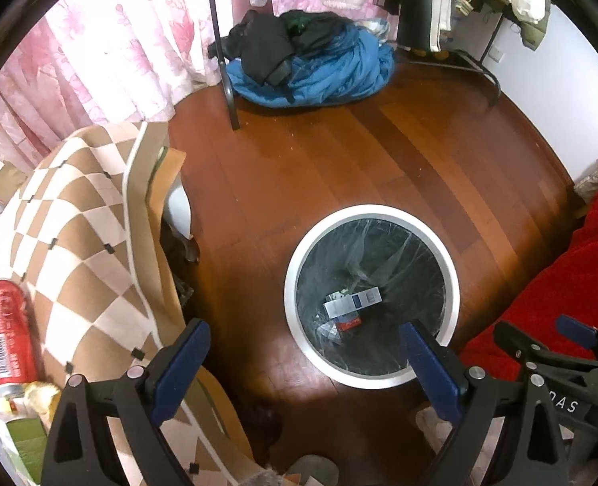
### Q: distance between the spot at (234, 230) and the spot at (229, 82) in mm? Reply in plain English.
Measured point to point, the spot at (234, 230) and the spot at (229, 82) are 477 mm apart.

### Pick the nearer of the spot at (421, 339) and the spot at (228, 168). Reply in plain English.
Weighing the spot at (421, 339) against the spot at (228, 168) for camera distance, the nearer is the spot at (421, 339).

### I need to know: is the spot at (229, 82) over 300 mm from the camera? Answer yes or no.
Yes.

